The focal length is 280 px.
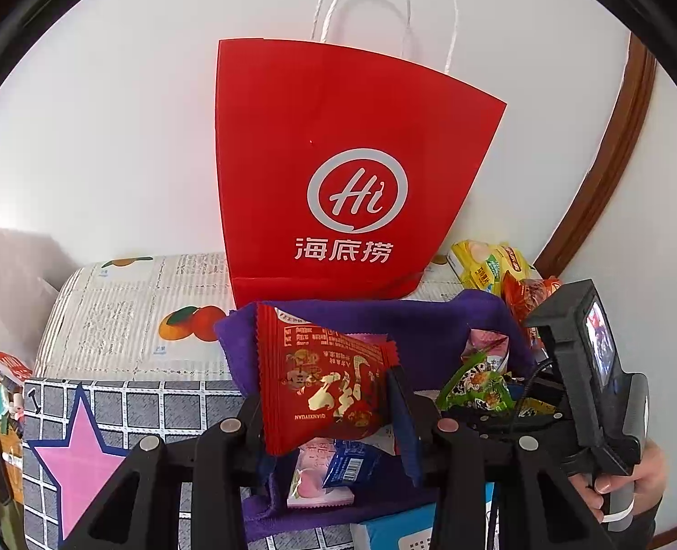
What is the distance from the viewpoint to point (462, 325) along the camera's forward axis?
0.322m

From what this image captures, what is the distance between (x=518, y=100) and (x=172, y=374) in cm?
55.6

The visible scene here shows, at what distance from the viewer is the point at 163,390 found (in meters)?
0.209

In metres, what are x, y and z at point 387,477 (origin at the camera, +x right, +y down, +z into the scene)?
(0.043, 0.175, 0.193)

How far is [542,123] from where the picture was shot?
0.311m

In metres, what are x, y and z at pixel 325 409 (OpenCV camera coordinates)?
(-0.004, 0.042, 0.081)

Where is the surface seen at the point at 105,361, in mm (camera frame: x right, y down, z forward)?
(-255, 86, 213)

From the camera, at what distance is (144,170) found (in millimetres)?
253

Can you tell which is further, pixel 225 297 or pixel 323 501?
pixel 225 297

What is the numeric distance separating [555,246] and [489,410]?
0.555 m

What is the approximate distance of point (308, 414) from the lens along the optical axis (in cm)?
7.9

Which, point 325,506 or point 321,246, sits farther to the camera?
point 321,246

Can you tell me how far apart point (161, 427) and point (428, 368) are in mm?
281

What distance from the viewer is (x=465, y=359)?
29.0 centimetres

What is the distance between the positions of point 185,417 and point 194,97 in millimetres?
315

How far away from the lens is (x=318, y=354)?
0.305 feet

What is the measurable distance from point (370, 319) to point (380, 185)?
0.467ft

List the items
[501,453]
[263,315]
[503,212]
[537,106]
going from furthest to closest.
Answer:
[503,212] → [537,106] → [263,315] → [501,453]

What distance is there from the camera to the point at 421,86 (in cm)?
15.8

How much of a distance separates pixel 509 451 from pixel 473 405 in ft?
0.582

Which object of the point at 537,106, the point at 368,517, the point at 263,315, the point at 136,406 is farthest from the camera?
the point at 537,106

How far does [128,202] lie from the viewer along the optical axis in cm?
27.2

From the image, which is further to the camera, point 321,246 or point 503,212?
point 503,212
